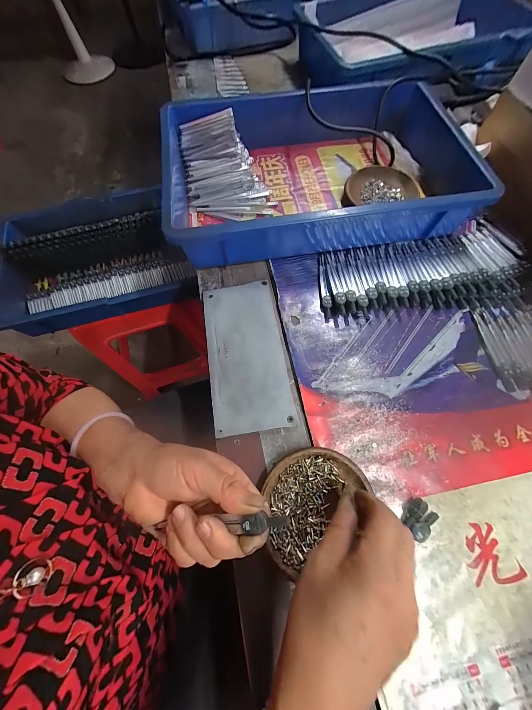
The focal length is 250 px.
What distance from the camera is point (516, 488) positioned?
0.263 m

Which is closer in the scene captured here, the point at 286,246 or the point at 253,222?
the point at 253,222

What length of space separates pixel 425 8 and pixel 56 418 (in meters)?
1.082

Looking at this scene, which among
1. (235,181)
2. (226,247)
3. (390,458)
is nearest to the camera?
(390,458)

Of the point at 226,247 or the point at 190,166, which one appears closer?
the point at 226,247

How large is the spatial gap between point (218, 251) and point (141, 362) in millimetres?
957

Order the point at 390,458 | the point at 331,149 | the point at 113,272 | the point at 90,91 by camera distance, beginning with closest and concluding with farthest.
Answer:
the point at 390,458, the point at 331,149, the point at 113,272, the point at 90,91

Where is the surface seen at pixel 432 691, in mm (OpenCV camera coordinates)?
(139, 281, 208)

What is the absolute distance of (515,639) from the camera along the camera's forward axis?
0.723ft

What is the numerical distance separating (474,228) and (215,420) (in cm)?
48.0

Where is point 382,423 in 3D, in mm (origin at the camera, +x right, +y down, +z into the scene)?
(136, 80, 291)

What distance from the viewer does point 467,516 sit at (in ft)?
0.838

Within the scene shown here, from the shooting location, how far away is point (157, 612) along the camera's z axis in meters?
0.260

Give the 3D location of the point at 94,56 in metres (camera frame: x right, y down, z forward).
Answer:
(-0.992, -1.727, 1.444)

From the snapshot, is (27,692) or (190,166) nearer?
(27,692)

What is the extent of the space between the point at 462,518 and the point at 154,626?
13.11 inches

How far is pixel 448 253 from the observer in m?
0.369

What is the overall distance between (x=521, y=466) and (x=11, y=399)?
0.524m

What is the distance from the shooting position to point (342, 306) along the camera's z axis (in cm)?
32.8

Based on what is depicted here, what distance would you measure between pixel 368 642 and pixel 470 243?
476 millimetres

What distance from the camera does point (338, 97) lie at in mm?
429

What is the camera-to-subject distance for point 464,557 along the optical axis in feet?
0.797

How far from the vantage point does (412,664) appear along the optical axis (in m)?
0.215
